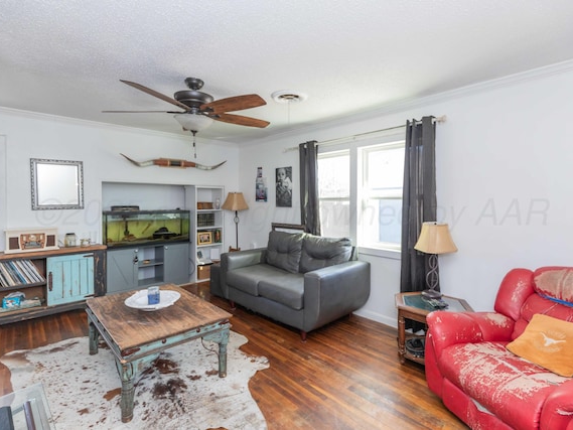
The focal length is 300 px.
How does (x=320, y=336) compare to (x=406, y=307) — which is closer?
(x=406, y=307)

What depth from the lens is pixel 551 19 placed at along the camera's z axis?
1.67m

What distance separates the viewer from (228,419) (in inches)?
73.6

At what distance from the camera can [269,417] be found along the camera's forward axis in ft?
6.20

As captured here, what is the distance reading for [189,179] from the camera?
495cm

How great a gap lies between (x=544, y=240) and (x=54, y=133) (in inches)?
209

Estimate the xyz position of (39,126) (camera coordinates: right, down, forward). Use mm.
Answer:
(-3006, -1080, 3691)

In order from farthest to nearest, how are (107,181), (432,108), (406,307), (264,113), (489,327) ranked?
(107,181), (264,113), (432,108), (406,307), (489,327)

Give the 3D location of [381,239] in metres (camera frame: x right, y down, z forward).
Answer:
(1.15, 0.29, 3.58)

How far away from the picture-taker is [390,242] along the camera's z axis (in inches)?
137

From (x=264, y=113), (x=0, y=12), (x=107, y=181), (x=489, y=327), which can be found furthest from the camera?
(x=107, y=181)

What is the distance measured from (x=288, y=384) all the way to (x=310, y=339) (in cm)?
77

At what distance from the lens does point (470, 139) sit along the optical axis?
2.71m

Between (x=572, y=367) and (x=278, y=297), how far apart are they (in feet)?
7.35

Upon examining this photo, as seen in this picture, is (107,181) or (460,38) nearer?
(460,38)

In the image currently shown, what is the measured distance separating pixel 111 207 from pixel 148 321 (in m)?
2.88

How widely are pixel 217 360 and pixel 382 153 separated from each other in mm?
2807

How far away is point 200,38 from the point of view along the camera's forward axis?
191cm

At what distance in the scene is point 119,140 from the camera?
4267 mm

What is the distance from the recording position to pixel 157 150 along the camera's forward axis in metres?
4.62

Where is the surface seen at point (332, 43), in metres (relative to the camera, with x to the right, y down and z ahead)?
(0.31, -1.13, 1.96)

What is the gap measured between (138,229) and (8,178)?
63.6 inches

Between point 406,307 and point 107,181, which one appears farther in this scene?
point 107,181
